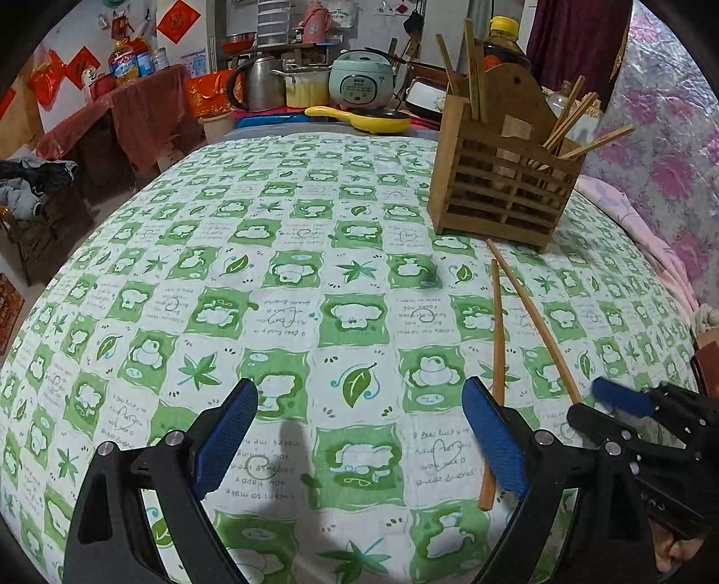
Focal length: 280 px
deeper of the spot at pixel column 454, row 454 and the spot at pixel column 353, row 520: the spot at pixel column 454, row 454
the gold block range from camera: no gold block visible
kettle position in the image: column 259, row 86
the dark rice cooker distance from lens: not in view
dist the spot at pixel column 222, row 111 to the spot at pixel column 459, row 182: 190.9 cm
the yellow pan distance to camera: 52.8 cm
depth reading for the rice cooker: 63.5 cm
